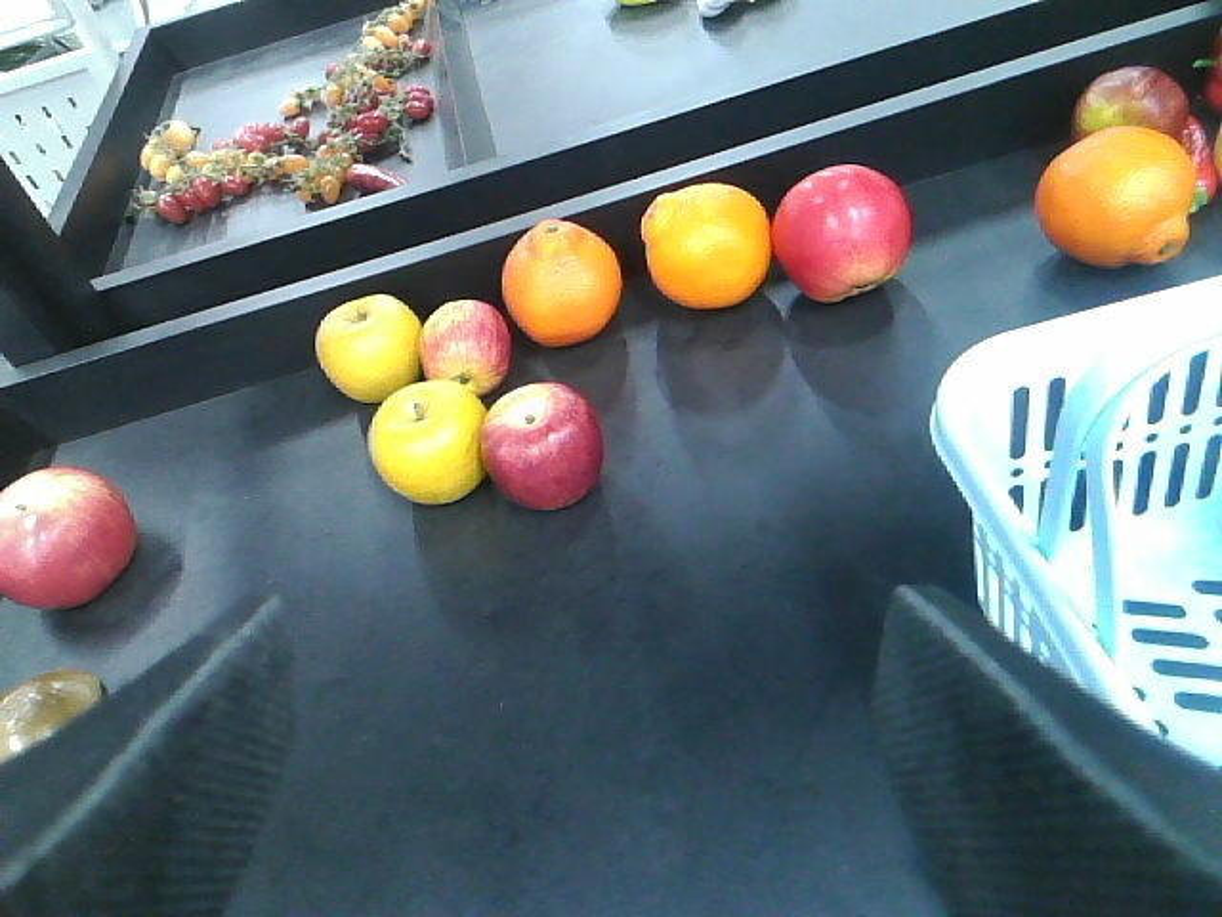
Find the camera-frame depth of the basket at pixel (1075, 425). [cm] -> 42 centimeters
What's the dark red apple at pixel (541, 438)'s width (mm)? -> 76 millimeters
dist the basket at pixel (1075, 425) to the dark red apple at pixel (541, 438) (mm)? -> 288 millimeters
